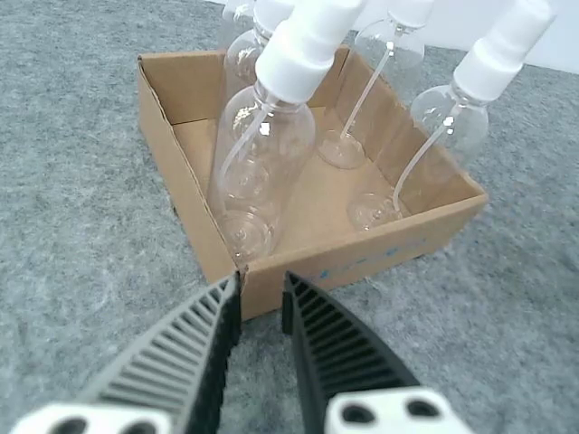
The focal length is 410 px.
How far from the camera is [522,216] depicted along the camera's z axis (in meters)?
0.313

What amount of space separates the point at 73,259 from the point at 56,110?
11.5cm

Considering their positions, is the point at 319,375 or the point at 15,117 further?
the point at 15,117

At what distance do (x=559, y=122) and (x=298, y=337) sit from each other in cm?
42.6

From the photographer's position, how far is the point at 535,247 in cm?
29.6

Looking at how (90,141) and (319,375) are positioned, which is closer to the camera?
(319,375)

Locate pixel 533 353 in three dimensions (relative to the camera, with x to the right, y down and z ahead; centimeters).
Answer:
(14.4, 7.9, 24.0)

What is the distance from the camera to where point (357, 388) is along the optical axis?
0.282 feet

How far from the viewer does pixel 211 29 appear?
0.363 m

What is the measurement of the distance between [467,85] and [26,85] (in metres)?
0.273

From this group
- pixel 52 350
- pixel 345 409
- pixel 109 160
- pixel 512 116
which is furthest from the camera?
pixel 512 116

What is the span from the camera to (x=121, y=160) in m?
0.253

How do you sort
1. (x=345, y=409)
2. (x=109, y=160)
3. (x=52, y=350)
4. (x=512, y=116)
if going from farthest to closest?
(x=512, y=116) > (x=109, y=160) > (x=52, y=350) > (x=345, y=409)

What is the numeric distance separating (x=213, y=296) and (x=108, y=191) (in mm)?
150

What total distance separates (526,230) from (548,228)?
0.85 inches

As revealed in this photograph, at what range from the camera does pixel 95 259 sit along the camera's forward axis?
0.211 m

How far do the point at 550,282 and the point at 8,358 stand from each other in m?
0.318

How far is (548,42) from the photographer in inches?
19.95

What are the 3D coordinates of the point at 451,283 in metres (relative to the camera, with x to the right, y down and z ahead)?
(0.104, 0.040, 0.260)

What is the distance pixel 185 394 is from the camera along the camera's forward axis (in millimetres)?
84

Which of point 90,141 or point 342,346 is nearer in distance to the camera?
point 342,346

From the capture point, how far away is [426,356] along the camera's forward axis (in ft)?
0.739

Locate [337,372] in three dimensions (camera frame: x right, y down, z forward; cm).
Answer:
(1.1, 3.4, 9.1)
